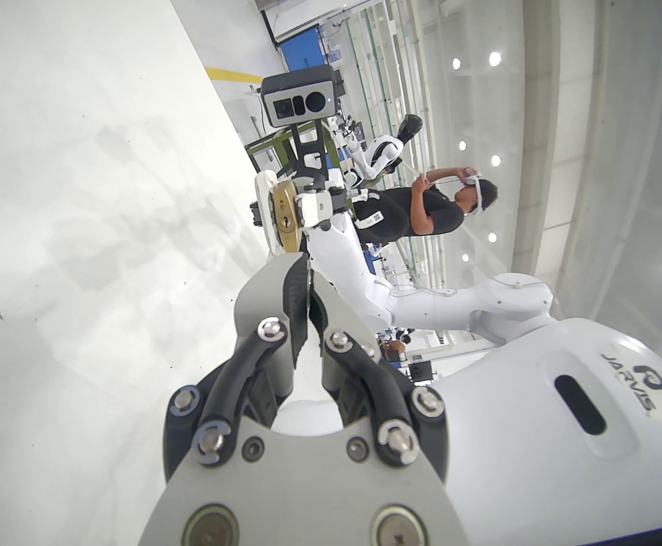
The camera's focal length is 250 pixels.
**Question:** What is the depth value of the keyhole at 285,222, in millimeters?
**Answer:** Close to 164 millimeters.

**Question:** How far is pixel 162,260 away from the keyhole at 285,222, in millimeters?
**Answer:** They're about 191 millimeters apart.

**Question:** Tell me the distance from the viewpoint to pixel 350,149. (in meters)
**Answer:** Maybe 2.22 meters.

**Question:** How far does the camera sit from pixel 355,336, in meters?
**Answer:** The depth is 0.09 meters.

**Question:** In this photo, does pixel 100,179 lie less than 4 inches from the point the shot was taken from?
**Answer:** no

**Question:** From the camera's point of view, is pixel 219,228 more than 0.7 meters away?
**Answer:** no

